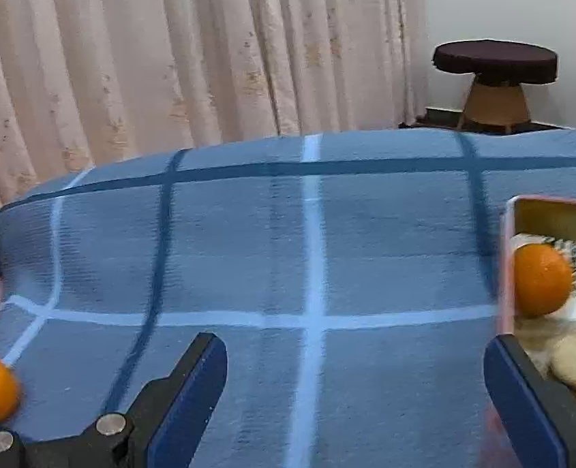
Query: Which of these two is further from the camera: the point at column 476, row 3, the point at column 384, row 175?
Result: the point at column 476, row 3
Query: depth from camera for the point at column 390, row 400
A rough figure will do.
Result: 7 inches
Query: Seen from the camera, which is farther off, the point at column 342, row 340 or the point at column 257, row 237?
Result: the point at column 257, row 237
